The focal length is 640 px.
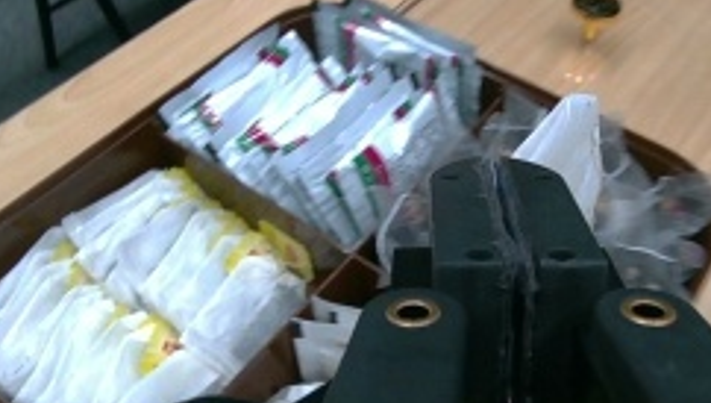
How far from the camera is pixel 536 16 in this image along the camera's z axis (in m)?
0.447

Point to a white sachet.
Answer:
(568, 142)

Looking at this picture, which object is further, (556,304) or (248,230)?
(248,230)

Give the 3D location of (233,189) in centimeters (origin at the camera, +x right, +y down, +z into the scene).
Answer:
(-5.6, -0.5, 31.2)

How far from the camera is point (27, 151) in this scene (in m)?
0.401

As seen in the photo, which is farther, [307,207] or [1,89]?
[1,89]

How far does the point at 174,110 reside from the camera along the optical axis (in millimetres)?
328

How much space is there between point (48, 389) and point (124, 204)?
0.299ft

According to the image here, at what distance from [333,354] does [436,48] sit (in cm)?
15.9

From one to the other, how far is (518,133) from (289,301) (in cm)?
13.1

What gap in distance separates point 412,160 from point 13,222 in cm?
17.3

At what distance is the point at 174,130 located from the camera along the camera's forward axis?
1.069 feet

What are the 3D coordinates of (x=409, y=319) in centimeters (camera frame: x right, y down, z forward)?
(0.7, 1.5, 8.0)

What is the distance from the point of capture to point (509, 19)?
446 millimetres

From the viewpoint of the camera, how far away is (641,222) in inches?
10.21

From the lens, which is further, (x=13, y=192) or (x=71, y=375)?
(x=13, y=192)

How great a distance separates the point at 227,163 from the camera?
0.307 m

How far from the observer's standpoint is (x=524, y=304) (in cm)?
8.5
